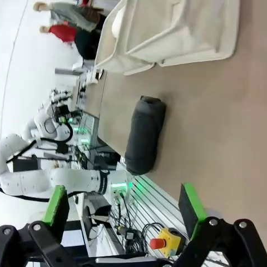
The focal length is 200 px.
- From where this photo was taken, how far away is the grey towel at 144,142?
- ~50.2 cm
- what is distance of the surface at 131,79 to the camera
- ~78.8 cm
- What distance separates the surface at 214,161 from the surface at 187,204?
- ~24.7 cm
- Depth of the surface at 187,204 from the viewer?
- ~12.9 cm
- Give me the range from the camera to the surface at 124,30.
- ~53.3 cm
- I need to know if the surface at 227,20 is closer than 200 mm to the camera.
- no
